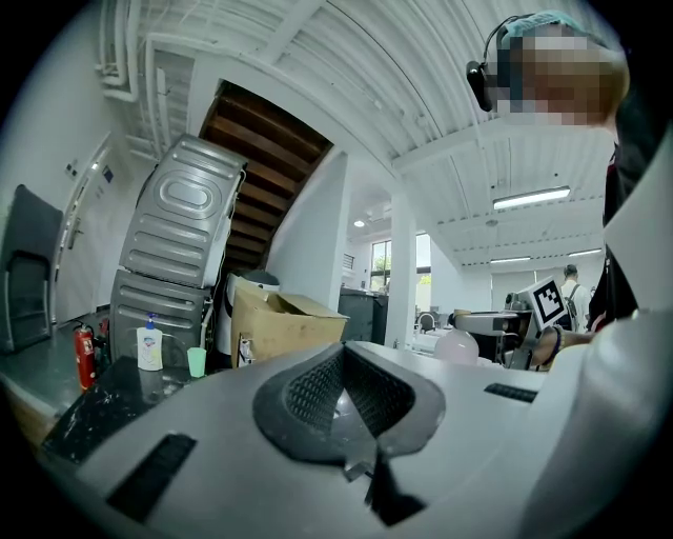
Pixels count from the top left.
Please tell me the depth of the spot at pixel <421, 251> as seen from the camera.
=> Roughly 532.7 cm
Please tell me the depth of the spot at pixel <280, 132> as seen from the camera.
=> Roughly 122.4 cm
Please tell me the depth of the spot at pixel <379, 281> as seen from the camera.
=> Roughly 442.2 cm
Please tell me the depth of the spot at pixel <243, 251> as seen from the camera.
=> Roughly 224.3 cm
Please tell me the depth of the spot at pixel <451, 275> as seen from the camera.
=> Roughly 515.6 cm
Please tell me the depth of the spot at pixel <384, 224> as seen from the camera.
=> Roughly 386.8 cm
